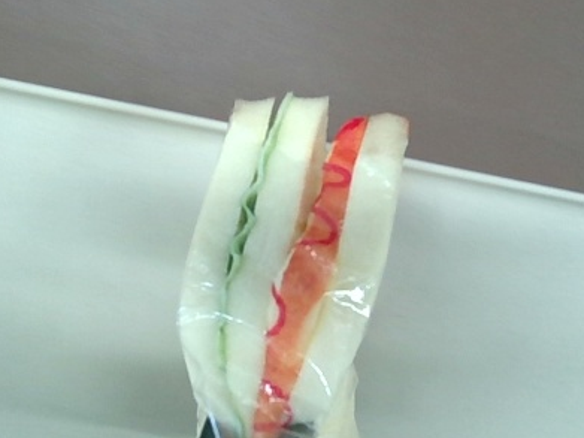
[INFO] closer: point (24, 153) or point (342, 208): point (342, 208)
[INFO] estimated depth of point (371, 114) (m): 0.233
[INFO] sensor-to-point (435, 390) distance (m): 0.255
